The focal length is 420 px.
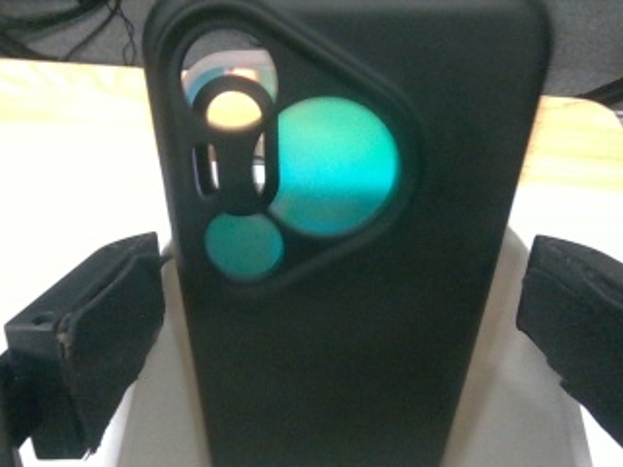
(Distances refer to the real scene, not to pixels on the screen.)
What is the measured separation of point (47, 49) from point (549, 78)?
4.828 ft

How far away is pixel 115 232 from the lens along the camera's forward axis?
0.216m

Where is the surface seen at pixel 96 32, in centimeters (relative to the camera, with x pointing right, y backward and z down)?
(-65.8, -125.8, -61.5)

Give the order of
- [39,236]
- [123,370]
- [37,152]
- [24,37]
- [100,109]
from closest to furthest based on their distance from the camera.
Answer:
[123,370] → [39,236] → [37,152] → [100,109] → [24,37]

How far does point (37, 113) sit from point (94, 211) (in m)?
0.117

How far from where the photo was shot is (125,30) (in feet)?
4.179

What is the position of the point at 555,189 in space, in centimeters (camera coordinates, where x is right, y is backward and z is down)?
(14.3, -25.1, -2.6)

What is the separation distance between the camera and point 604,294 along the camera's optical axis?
7.1 cm

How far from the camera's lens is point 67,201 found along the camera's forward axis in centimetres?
22.5

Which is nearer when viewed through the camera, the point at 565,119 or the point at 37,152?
the point at 37,152

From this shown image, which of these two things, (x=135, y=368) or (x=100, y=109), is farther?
(x=100, y=109)

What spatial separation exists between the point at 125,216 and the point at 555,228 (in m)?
0.234

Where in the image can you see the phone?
(353, 242)

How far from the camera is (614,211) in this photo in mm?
240

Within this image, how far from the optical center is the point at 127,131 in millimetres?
255

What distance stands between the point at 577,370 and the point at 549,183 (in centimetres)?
21.2

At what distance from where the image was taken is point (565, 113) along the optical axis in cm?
29.1

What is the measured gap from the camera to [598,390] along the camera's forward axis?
0.240 ft
